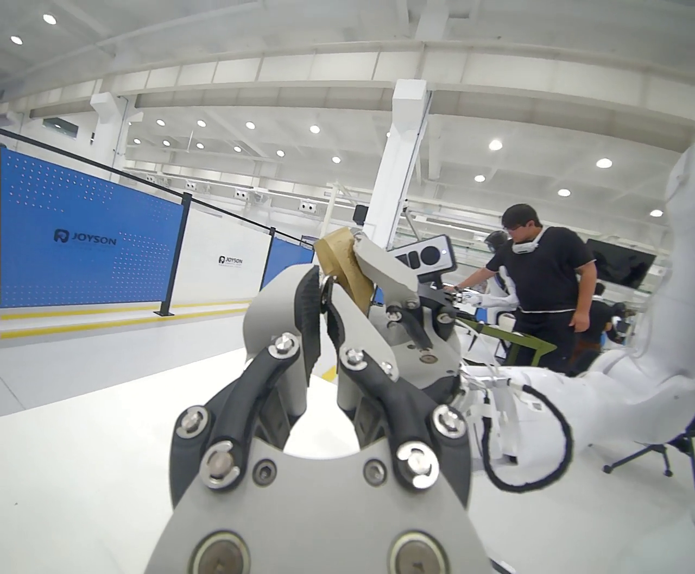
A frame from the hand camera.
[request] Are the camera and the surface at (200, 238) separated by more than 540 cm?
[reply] No
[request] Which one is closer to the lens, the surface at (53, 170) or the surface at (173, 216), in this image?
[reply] surface at (53, 170)
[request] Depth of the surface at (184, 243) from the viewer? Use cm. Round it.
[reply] 244
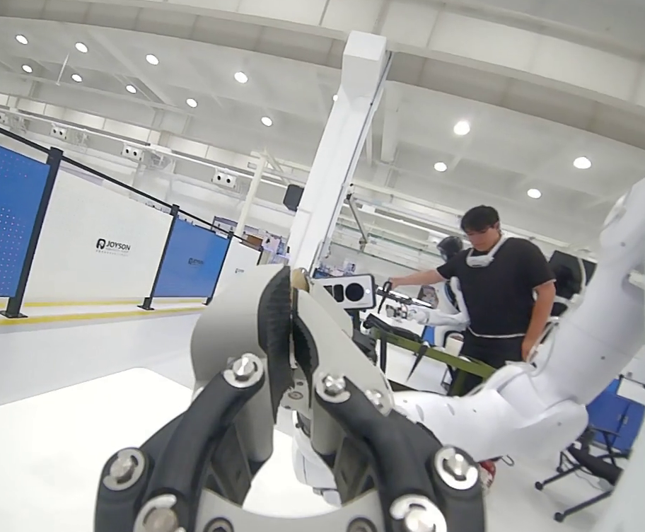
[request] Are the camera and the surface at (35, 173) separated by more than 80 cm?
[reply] Yes
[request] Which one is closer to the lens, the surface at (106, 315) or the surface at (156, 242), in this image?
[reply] surface at (106, 315)
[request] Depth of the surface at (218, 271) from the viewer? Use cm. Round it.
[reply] 484
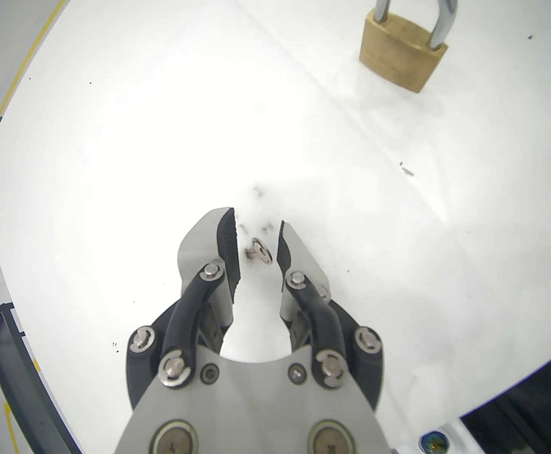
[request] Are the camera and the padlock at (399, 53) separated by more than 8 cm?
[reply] Yes
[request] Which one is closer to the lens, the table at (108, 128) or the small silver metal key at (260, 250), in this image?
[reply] small silver metal key
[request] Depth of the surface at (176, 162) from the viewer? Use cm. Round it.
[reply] 17
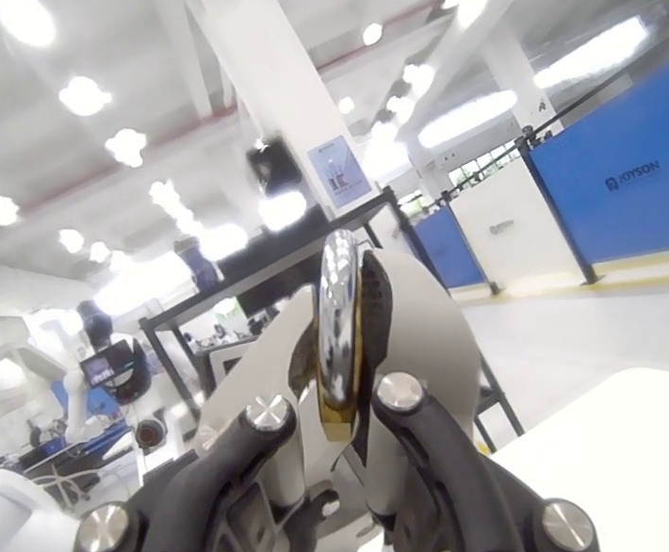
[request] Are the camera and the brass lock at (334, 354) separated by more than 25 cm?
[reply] No
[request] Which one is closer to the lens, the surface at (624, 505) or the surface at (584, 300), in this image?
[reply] surface at (624, 505)
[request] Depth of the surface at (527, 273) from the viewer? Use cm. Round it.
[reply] 381
